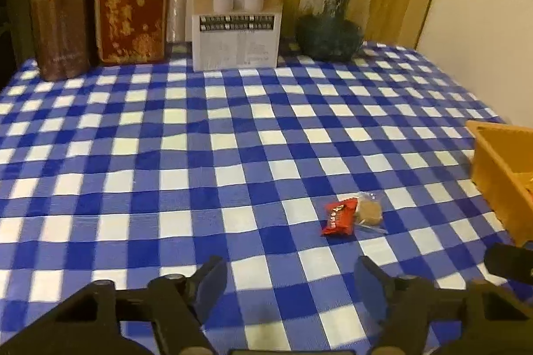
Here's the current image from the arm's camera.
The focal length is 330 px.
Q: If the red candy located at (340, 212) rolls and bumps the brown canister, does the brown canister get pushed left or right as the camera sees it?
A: left
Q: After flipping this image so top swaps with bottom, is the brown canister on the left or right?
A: left
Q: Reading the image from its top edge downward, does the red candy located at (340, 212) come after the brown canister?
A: yes
